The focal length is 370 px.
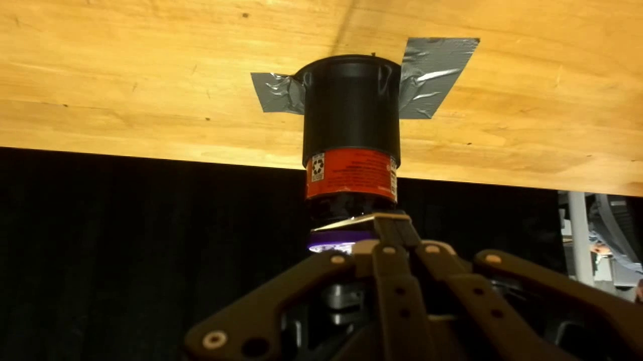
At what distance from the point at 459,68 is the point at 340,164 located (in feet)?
0.39

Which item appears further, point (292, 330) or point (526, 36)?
point (526, 36)

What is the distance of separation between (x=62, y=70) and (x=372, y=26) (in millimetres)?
253

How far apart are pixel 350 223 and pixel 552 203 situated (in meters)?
0.78

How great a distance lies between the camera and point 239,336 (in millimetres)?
86

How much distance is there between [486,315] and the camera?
0.09 meters

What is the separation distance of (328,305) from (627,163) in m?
0.53

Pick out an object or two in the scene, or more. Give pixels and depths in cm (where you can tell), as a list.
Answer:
- thin pale elastic band [347,222]
- dark container [354,115]: 27.0 cm

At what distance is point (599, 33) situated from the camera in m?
0.24

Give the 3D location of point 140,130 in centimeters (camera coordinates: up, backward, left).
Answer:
(5.9, -41.6, 20.7)

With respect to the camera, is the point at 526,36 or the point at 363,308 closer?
the point at 363,308

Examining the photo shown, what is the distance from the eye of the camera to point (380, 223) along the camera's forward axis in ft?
0.50

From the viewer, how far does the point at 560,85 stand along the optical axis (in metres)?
0.30

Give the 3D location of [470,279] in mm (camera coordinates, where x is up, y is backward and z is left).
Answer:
(-27, -102, -41)

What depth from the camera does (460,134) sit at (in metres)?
0.40

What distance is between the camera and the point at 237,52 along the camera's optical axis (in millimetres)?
271

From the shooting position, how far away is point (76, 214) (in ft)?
2.14

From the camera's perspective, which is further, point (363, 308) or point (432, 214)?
point (432, 214)
